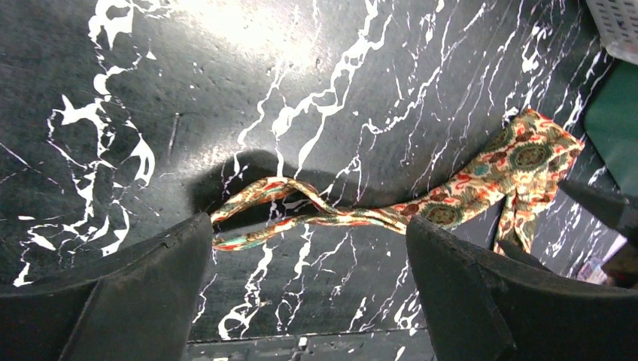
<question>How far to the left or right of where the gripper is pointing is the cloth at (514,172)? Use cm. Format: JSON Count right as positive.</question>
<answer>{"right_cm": 18.4}</answer>
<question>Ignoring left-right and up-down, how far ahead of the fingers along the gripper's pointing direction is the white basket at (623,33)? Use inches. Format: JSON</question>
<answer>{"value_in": 8.8}</answer>
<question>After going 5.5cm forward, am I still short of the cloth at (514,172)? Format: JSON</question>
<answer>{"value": true}</answer>
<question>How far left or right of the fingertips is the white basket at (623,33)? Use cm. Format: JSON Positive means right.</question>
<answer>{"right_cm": 29.7}</answer>
